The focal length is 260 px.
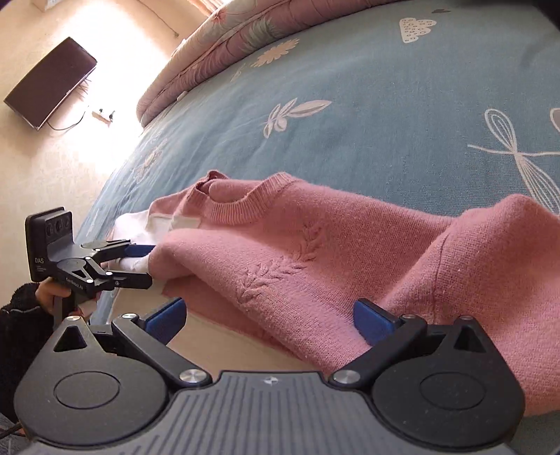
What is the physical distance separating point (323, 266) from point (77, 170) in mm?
2013

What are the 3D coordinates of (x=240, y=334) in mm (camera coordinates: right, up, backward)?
(-24, -74, -198)

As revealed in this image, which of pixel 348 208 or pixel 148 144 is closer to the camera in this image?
pixel 348 208

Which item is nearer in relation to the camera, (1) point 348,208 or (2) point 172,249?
(1) point 348,208

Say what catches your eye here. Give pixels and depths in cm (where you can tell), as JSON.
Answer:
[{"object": "folded quilt", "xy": [245, 39], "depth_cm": 66.4}, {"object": "dark screen", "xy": [49, 84]}, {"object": "pink knit", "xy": [315, 252], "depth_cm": 18.1}]

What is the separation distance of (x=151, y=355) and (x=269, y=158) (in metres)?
0.282

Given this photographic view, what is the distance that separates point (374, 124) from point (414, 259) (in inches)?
6.22

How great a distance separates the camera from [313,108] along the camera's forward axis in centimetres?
30.5

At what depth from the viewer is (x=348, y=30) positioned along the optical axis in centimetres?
39.5

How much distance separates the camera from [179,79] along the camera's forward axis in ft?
3.111

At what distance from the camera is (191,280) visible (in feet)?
0.895

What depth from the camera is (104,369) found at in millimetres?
52

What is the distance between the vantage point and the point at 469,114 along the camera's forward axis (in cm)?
16.3

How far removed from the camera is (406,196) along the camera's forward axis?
6.90 inches

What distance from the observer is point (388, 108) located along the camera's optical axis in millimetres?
226

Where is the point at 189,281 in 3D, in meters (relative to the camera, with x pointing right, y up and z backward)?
(-0.089, -0.044, -0.274)

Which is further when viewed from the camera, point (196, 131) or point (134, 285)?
point (196, 131)

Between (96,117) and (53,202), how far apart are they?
729mm
